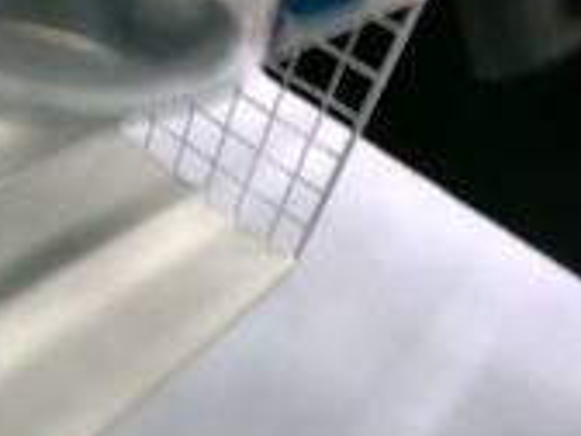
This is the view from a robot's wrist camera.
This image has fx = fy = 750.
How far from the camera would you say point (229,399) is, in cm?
37.4 cm.
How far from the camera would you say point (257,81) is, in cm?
62.0 cm.
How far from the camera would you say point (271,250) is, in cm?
45.2 cm.
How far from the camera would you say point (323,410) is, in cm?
39.1 cm.
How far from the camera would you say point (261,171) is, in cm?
52.5 cm.
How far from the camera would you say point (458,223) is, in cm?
56.7 cm.
